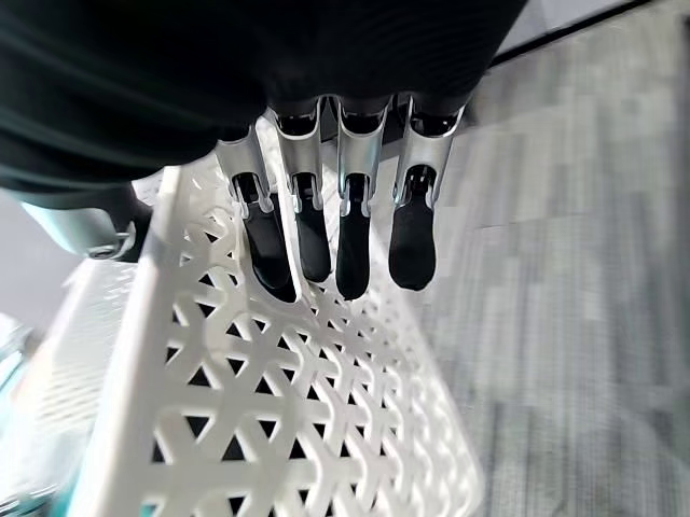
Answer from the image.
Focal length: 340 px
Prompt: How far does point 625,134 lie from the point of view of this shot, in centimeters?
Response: About 92.5 centimeters

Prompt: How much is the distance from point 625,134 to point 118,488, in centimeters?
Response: About 128.1 centimeters

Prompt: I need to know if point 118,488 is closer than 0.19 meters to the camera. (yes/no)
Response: Yes

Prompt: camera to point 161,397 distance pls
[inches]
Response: About 2.9 inches

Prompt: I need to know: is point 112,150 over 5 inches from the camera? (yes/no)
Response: No

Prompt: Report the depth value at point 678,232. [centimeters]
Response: About 72.8 centimeters

